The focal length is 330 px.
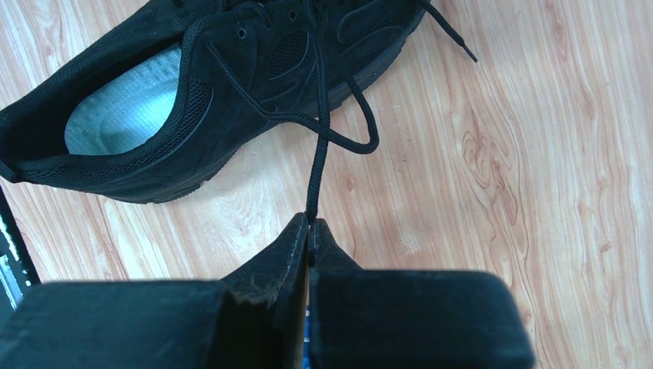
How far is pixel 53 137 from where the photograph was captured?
0.173m

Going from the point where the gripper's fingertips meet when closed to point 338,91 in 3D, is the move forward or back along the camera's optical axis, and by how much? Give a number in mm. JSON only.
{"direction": "forward", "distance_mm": 68}

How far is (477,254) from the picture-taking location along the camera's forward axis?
262mm

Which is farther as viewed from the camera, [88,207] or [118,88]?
[88,207]

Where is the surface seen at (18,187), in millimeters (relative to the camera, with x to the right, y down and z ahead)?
(-237, 4, 255)

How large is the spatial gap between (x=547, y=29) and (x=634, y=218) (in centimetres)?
16.4

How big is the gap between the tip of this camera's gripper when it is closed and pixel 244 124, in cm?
7.3

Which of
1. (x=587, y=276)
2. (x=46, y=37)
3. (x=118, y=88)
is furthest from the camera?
(x=587, y=276)

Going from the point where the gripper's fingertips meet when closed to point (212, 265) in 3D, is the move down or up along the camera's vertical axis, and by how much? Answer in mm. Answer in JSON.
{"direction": "down", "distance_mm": 48}

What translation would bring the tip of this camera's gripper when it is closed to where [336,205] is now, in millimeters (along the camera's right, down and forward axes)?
(16, 0, 108)

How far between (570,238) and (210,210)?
0.938 feet

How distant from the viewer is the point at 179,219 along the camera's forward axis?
0.258 meters

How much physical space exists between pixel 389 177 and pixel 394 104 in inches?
2.16

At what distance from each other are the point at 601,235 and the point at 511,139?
0.356 ft

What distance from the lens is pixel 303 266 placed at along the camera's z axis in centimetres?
9.2

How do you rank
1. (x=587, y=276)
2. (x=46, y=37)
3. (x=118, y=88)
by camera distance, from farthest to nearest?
1. (x=587, y=276)
2. (x=46, y=37)
3. (x=118, y=88)

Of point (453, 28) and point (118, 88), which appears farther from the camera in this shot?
point (453, 28)

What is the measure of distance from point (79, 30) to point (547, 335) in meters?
0.438

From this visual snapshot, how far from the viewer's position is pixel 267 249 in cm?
10.3

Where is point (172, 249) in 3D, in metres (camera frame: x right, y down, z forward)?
(-0.120, 0.053, 0.261)

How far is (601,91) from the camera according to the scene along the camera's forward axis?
9.75 inches

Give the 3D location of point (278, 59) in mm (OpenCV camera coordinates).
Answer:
(-23, -63, 169)

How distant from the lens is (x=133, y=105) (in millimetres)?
200

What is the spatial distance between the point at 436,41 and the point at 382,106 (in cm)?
6.2

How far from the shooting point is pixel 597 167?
0.255 meters

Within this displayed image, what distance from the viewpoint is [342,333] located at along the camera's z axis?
0.030 meters
